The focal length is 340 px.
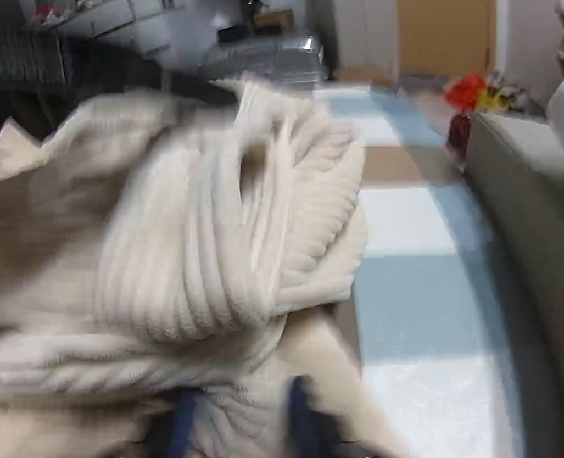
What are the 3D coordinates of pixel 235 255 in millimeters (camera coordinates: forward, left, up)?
(81, 11, -6)

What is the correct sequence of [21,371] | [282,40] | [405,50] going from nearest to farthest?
[21,371] → [282,40] → [405,50]

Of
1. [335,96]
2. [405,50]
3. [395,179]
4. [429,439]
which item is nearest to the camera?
[429,439]

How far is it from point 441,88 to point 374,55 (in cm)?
48.4

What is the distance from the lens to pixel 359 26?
110.6 centimetres

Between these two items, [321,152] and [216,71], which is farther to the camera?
[216,71]

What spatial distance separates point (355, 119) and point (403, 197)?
0.383ft

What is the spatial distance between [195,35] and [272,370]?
5.601 ft

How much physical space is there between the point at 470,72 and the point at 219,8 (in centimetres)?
131.5

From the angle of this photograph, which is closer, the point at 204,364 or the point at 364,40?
the point at 204,364

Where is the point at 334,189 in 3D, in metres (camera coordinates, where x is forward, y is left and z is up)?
(0.122, -0.019, 0.015)

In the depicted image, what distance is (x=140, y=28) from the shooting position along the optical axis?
43.76 inches

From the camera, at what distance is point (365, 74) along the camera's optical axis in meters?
1.13

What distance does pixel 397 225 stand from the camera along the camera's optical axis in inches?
7.52

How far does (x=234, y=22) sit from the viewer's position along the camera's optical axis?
1356 millimetres

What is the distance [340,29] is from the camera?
111.7cm

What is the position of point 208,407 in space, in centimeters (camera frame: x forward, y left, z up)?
(8.8, 2.1, -5.3)

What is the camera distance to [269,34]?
115.5 cm

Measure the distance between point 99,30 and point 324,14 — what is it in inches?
35.83

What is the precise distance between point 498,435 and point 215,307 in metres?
0.13

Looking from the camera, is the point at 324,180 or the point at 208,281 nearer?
the point at 208,281

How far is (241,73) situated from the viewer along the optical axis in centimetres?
108.4

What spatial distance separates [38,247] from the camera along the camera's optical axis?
0.299ft
